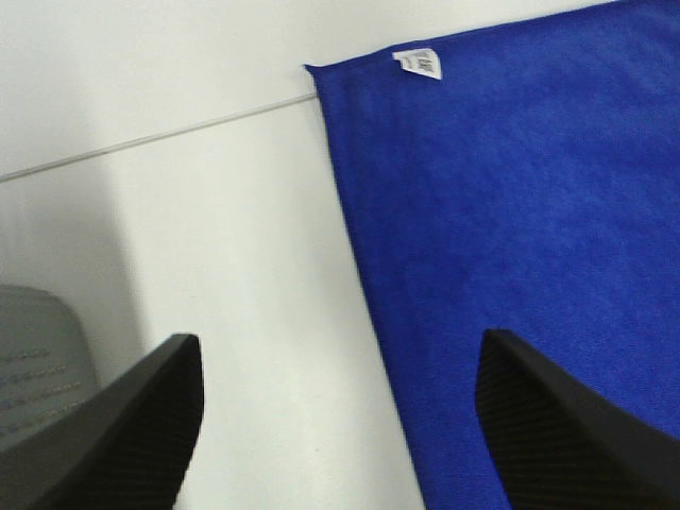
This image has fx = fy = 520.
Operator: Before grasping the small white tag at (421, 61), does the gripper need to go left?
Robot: no
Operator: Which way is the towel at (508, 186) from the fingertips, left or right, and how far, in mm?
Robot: Measured sideways from the fingers, the position of the towel at (508, 186) is 112 millimetres right.
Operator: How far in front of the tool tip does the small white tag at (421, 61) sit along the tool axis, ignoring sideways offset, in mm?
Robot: The small white tag at (421, 61) lies ahead of the gripper tips, along the gripper axis, by 262 millimetres.
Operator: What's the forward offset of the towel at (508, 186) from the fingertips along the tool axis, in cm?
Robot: Counting only the direction the gripper points, the towel at (508, 186) is ahead of the jaw tips by 22.1 centimetres.
